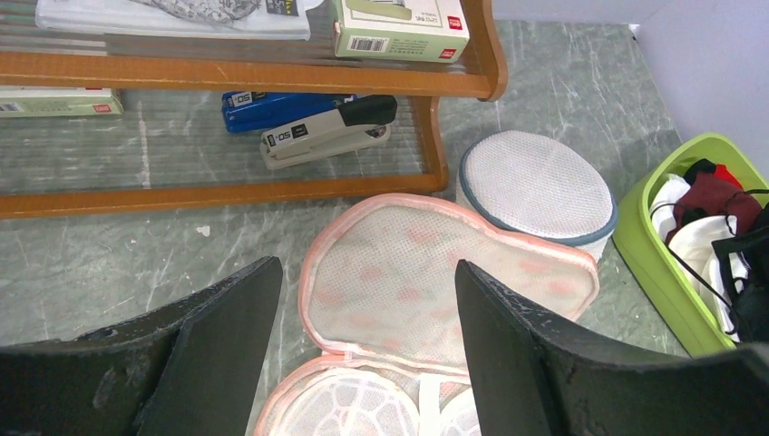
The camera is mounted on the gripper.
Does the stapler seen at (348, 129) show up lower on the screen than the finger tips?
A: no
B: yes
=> A
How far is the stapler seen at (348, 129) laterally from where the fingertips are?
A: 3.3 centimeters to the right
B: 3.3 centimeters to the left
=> B
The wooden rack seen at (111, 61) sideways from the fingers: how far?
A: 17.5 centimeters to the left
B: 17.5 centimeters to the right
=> A
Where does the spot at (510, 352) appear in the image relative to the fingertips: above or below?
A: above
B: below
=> B
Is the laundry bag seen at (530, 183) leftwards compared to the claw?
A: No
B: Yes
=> A
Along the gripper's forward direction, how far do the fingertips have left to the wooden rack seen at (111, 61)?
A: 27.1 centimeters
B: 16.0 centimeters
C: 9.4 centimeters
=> B
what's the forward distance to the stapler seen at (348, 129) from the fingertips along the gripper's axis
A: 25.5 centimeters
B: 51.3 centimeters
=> A
